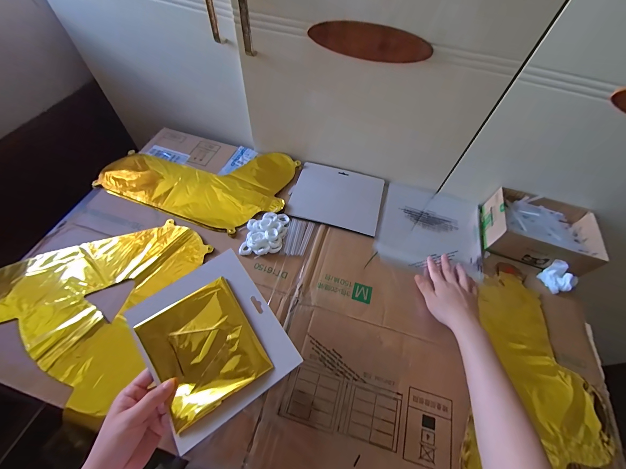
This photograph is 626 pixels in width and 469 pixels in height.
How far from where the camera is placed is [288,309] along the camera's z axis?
0.466 metres

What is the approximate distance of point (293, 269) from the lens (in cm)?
50.6

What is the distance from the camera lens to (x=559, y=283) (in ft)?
1.686

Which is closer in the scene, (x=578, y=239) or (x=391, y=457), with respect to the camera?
(x=391, y=457)

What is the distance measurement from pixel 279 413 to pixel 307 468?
0.074m

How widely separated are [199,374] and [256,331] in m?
0.084

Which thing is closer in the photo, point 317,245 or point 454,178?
point 317,245

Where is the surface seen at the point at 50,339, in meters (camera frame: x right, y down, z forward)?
(-0.406, 0.163, 0.418)

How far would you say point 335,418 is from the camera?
1.286ft

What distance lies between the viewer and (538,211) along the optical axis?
0.559m

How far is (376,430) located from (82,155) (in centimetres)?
111.5

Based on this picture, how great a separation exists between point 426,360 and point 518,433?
141 mm

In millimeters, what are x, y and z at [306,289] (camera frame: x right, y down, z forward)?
(-12, 99, 486)

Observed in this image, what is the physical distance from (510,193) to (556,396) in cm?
37.0

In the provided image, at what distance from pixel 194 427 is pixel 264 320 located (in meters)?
0.140

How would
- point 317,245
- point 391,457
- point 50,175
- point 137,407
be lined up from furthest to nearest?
point 50,175, point 317,245, point 391,457, point 137,407

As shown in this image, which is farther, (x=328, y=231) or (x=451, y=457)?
(x=328, y=231)

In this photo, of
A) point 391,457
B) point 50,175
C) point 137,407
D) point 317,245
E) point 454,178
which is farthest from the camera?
point 50,175

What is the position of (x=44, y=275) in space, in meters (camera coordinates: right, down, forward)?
(-0.472, 0.071, 0.475)

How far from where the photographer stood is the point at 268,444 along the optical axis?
1.231ft

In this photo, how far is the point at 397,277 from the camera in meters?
0.511

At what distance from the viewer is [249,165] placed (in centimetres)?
65.0

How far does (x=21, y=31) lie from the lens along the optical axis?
2.211 feet
